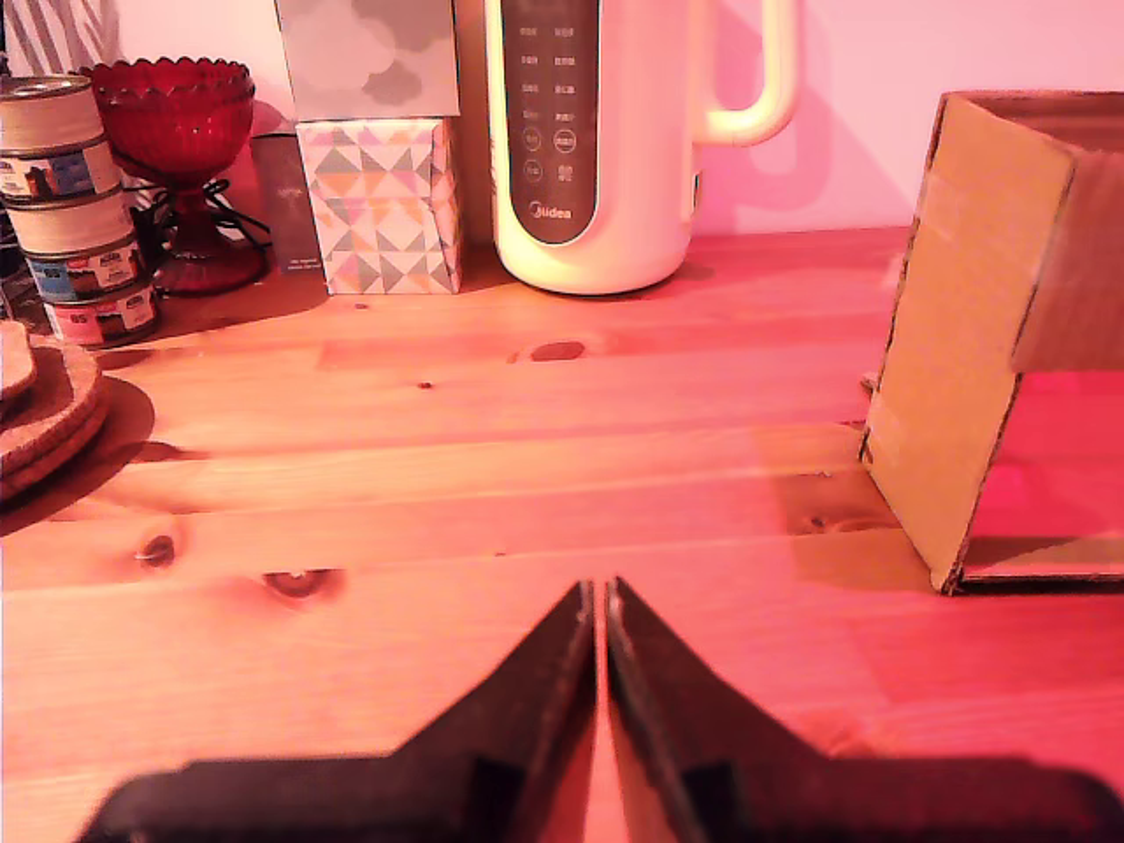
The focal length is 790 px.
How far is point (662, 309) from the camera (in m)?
0.54
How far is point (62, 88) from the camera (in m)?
0.43
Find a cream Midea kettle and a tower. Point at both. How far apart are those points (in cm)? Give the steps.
Cream Midea kettle: at (605, 141), depth ≈ 51.0 cm
Tower: at (986, 352), depth ≈ 28.4 cm
Gap across the image ≈ 20.1 cm
Depth gap = 51.0 - 28.4 = 22.6 cm
Distance = sqrt(gap across the image^2 + depth gap^2) = sqrt(20.1^2 + 22.6^2) = 30.2 cm
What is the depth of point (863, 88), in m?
0.67
